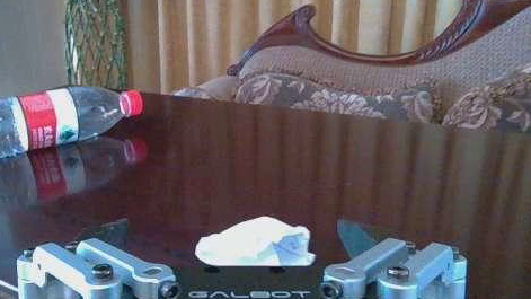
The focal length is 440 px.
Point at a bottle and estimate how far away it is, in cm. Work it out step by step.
Location: (3, 128)
Endpoints: (46, 92), (55, 145)
Apparent size = √((55 - 46)² + (145 - 92)²) = 54 px
Real size ≈ 6.0 cm
Depth = focal length · real size / apparent size = 440 · 6.0 / 54 = 48.9 cm
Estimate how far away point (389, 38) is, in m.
2.131
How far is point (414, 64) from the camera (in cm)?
161.2
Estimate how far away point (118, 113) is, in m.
0.548
